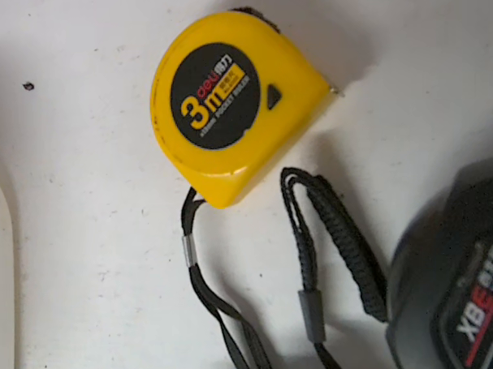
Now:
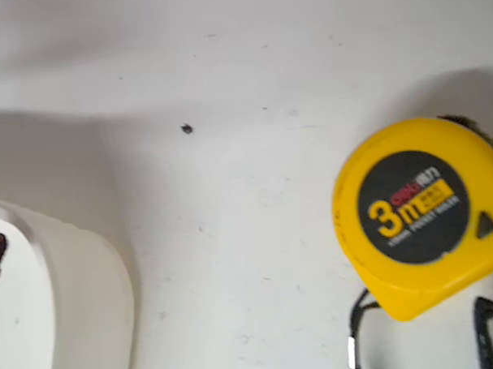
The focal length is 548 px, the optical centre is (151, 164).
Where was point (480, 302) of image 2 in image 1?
[285, 173]
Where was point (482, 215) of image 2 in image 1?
[270, 88]
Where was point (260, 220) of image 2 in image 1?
[102, 156]
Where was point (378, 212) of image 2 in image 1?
[188, 108]
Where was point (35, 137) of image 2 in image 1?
out of view
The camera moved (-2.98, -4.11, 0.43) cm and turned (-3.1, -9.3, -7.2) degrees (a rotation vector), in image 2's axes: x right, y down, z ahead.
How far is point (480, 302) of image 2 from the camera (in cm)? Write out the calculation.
Match in image 1: (285, 173)
Lens distortion: small, but non-square pixels can throw off triangulation
Depth by eye ≈ 17.4 cm
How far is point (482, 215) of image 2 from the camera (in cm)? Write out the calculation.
Match in image 1: (270, 88)
Lens distortion: small
With the camera's turn undone = (270, 88) rotated by (3.1, 9.3, 7.2) degrees = (380, 75)
Parallax in y = 75 - 215 = -140 px
Pixels from centre = 75 - 164 = -89 px
Depth = (focal length × move down - pixels from centre × move ahead) / parallax = (548 × (-4.11) - (-89) × 0.43) / (-140) = (-2252.28 - (-38.27)) / (-140) = -2214.01 / (-140) = 15.8 cm
